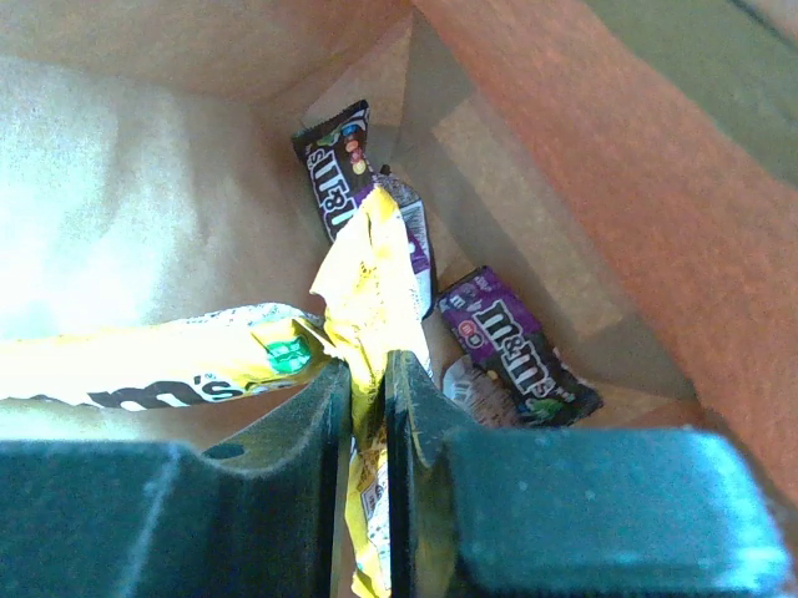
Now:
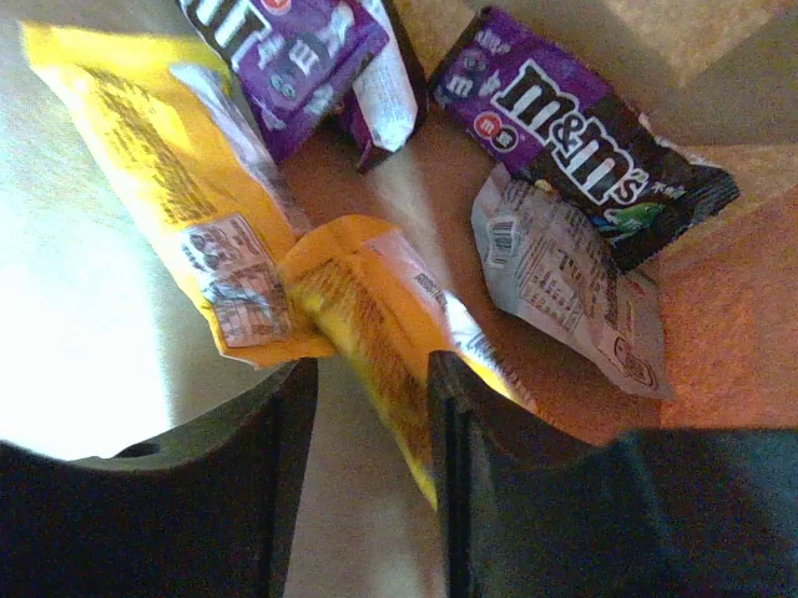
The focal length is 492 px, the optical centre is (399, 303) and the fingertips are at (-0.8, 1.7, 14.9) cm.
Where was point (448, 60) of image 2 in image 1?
[455, 285]
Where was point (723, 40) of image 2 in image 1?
[601, 323]
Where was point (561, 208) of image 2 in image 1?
[499, 391]
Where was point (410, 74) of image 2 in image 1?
[433, 286]
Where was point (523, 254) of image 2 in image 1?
[471, 403]
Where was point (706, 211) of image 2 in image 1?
[585, 412]
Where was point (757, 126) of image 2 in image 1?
[617, 375]
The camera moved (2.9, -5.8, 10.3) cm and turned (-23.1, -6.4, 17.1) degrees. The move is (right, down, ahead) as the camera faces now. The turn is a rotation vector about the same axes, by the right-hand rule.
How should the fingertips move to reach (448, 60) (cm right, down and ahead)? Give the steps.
Same point in image 1: (455, 285)
Lens distortion: small
With the camera's turn undone = (455, 285) rotated by (23.1, 6.4, -17.1) degrees = (480, 44)
Shift in x = 480 - 448 = 32 px
Pixels from centre = 480 - 399 = 81 px
Depth = (focal length * move right - pixels from centre * move ahead) / shift = (492 * 2.9 - 81 * 10.3) / 32 = (1426.8 - 834.3) / 32 = 592.5 / 32 = 18.5 cm
Right of the camera = (x - centre x) * depth / focal length = (448 - 399) * 18.5 / 492 = 1.8 cm
Down from the camera = (y - centre y) * depth / focal length = (60 - 303) * 18.5 / 492 = -9.1 cm
From the fingertips = (right, down, depth) - fingertips = (1.8, -9.1, 18.5) - (-0.8, 1.7, 14.9) = (2.6, -10.8, 3.6) cm
Between the fingers? no
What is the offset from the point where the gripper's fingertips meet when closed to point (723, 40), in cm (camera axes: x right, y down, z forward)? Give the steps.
Same point in image 1: (601, 323)
Lens distortion: small
With the camera's turn undone = (601, 323) rotated by (23.1, 6.4, -17.1) degrees = (656, 32)
Shift in x = 656 - 723 = -67 px
Pixels from centre = 656 - 399 = 257 px
Depth = (focal length * move right - pixels from centre * move ahead) / shift = (492 * 2.9 - 257 * 10.3) / (-67) = (1426.8 - 2647.1) / (-67) = -1220.3 / (-67) = 18.2 cm
Right of the camera ~ 12.2 cm
Down from the camera ~ -9.9 cm
From the fingertips = (right, down, depth) - fingertips = (12.2, -9.9, 18.2) - (-0.8, 1.7, 14.9) = (13.0, -11.6, 3.3) cm
Between the fingers? no
